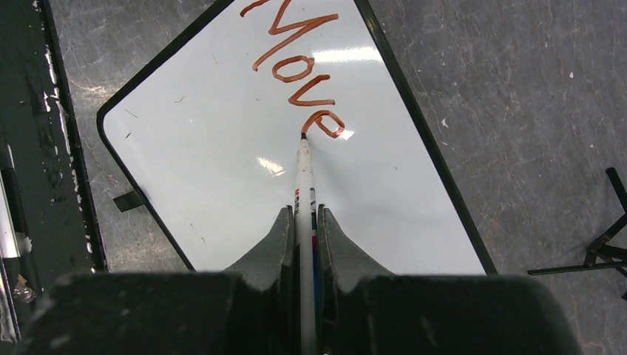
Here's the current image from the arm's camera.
Euclidean the spot at pixel [259, 217]–the white marker at [303, 178] (mm) = 74
dist the spot at pixel [521, 198] to the spot at pixel [580, 330] (mm) = 211
camera depth of the spot at pixel [571, 232] (mm) = 415
deeper of the spot at pixel [217, 95] and the white marker at [303, 178] = spot at pixel [217, 95]
the spot at pixel [80, 147] depth from viewpoint (mm) = 259
viewer distance to the spot at pixel [358, 150] (mm) = 178
estimated depth of the spot at pixel [521, 198] (mm) = 389
closer one (the spot at pixel [259, 217], the spot at pixel [580, 330]) = spot at pixel [259, 217]
